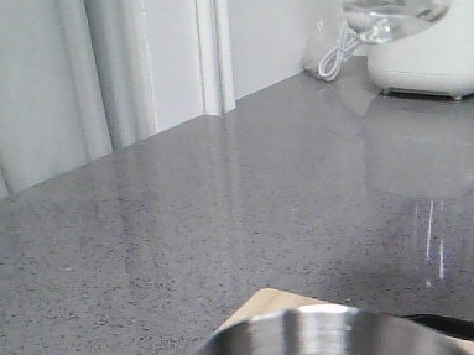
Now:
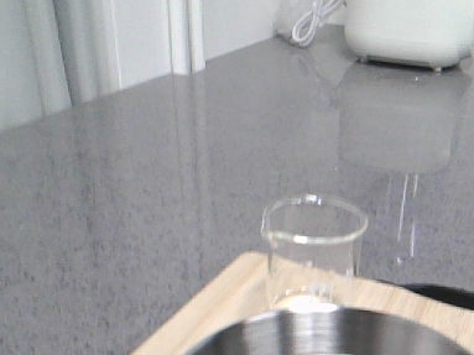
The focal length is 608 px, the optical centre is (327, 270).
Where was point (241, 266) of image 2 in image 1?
[258, 301]
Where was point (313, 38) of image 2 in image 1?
[338, 73]
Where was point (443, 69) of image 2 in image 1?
[463, 98]
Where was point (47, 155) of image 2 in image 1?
[91, 200]
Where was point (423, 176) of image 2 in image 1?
[435, 207]
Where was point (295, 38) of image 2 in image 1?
[321, 74]
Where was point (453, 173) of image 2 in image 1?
[464, 203]
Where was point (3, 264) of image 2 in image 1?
[52, 304]
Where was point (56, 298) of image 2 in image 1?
[97, 335]
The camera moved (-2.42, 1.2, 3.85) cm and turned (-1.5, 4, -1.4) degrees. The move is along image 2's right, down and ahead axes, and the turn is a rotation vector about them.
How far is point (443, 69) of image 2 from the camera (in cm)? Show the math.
Match in image 1: (463, 98)
Lens distortion: small
Corrected for the turn = (463, 98) rotated by (1.5, -4, 1.4) degrees = (424, 86)
Parallax in x = 424 - 443 = -19 px
Pixels from centre = 424 - 327 = 97 px
Depth = (focal length * move right - pixels from centre * move ahead) / parallax = (608 * (-2.42) - 97 * 3.85) / (-19) = (-1471.36 - 373.45) / (-19) = -1844.81 / (-19) = 97.1 cm
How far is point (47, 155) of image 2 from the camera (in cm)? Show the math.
Match in image 1: (91, 200)
Lens distortion: small
Corrected for the turn = (91, 200) rotated by (1.5, -4, 1.4) degrees = (42, 175)
Parallax in y = 175 - 155 = 20 px
Pixels from centre = 175 - 270 = -95 px
Depth = (focal length * move down - pixels from centre * move ahead) / parallax = (608 * 1.2 - (-95) * 3.85) / 20 = (729.6 - (-365.75)) / 20 = 1095.35 / 20 = 54.8 cm
